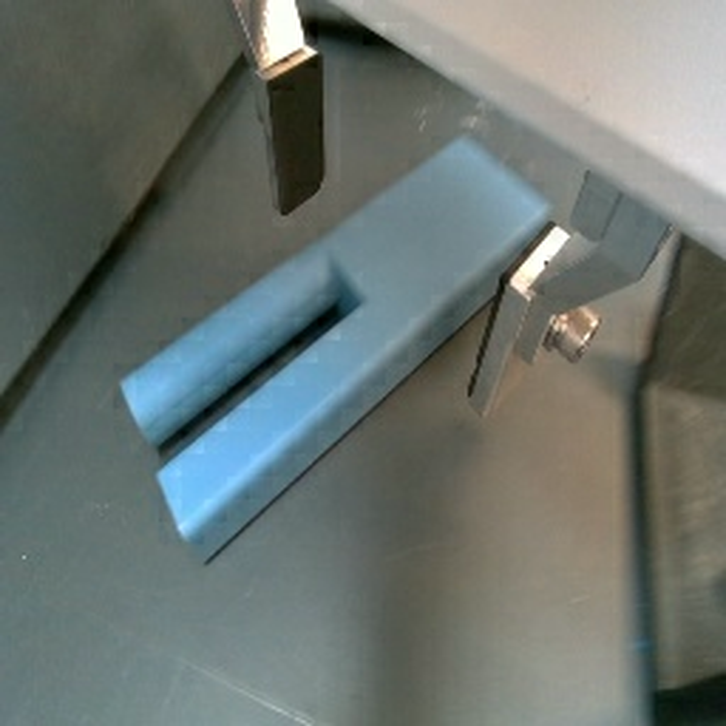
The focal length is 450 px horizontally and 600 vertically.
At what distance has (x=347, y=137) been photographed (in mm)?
222

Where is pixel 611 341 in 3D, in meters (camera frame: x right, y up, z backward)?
(0.094, 0.007, -0.162)

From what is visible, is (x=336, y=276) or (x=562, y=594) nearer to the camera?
(x=562, y=594)

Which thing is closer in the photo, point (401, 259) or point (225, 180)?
point (401, 259)

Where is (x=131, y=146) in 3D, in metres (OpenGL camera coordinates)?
(-0.099, 0.073, -0.196)

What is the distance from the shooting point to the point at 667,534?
0.406 ft

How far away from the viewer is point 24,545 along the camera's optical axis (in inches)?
5.34

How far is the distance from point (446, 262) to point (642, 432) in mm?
76

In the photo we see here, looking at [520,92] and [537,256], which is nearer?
[520,92]

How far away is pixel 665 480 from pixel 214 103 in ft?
0.773

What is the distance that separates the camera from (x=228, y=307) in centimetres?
15.1

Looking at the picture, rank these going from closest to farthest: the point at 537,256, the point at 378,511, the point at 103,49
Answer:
the point at 537,256 → the point at 378,511 → the point at 103,49

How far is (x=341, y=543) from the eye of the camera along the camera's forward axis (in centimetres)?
13.3

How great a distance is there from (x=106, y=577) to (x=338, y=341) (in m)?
0.087

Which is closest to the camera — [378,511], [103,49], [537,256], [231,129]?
[537,256]

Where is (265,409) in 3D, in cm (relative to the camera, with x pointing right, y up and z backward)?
(-2.6, -1.0, -13.1)

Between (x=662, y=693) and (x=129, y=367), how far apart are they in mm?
180

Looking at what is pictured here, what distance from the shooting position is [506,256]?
159 mm

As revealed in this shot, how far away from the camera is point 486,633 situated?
121 mm

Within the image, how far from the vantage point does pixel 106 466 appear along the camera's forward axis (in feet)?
0.482

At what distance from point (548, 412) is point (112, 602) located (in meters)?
0.143

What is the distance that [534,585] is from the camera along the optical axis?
126 millimetres

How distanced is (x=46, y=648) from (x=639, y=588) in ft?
0.547
